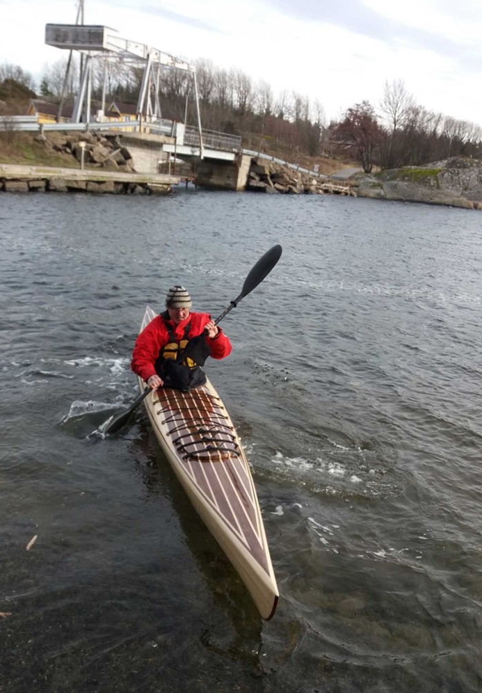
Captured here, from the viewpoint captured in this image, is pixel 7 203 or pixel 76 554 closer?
pixel 76 554

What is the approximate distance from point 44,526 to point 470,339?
36.3 ft

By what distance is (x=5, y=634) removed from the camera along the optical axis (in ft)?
14.3

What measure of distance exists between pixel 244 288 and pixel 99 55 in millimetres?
41687

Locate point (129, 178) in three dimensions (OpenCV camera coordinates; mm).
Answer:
(-7719, -11645, 38066)

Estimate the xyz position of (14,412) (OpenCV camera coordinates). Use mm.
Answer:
(-3264, 946, 7894)

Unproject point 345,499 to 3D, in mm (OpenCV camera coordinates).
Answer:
(1245, 1831, 6541)

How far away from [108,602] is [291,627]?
1598 millimetres

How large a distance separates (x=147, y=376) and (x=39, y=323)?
18.6 feet

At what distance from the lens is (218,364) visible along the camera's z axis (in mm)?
10609

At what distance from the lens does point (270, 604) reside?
4.30 metres

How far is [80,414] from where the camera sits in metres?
8.06

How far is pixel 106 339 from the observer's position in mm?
11275

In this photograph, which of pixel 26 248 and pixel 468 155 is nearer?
pixel 26 248

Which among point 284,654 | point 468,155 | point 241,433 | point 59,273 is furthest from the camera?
point 468,155

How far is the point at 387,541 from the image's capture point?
5916mm

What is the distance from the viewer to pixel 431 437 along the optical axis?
8260 millimetres

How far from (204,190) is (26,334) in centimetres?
4448

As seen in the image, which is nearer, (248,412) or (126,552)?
(126,552)

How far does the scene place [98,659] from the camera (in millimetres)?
4241

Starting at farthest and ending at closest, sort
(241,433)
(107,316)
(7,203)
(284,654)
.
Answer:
1. (7,203)
2. (107,316)
3. (241,433)
4. (284,654)

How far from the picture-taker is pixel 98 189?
117ft

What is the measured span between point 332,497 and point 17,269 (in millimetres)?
12428
